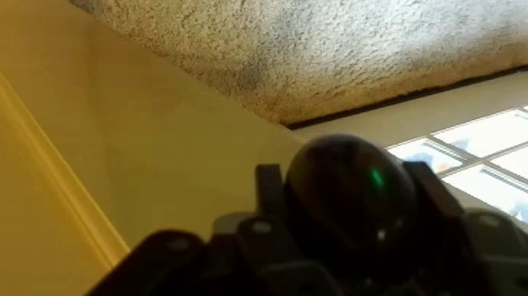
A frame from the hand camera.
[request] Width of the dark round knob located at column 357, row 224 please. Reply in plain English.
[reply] About 3.2 centimeters across.
